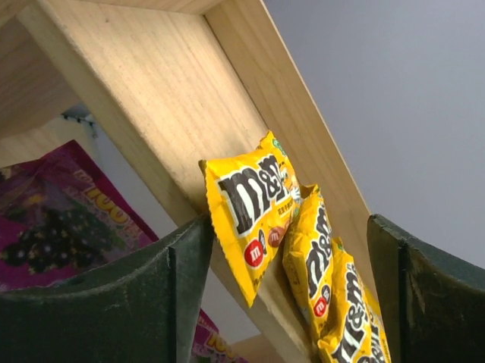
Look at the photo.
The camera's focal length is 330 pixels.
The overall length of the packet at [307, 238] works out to 8.5 cm.
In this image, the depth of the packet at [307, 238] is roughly 20.3 cm.
